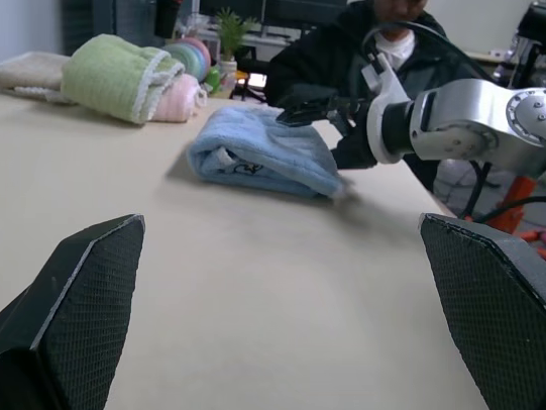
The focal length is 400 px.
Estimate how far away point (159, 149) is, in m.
0.458
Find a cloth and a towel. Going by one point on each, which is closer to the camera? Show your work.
Cloth: at (186, 95), depth ≈ 57.0 cm
Towel: at (243, 148), depth ≈ 37.3 cm
Compare the depths: 37.3 < 57.0
Answer: towel
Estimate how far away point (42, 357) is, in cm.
5.7
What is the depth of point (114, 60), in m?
0.529
